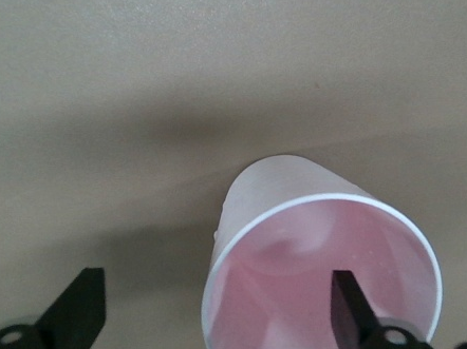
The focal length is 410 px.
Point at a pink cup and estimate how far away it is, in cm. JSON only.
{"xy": [297, 223], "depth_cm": 20.2}
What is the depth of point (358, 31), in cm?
18.8
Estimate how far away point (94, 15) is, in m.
0.175
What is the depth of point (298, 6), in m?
0.183
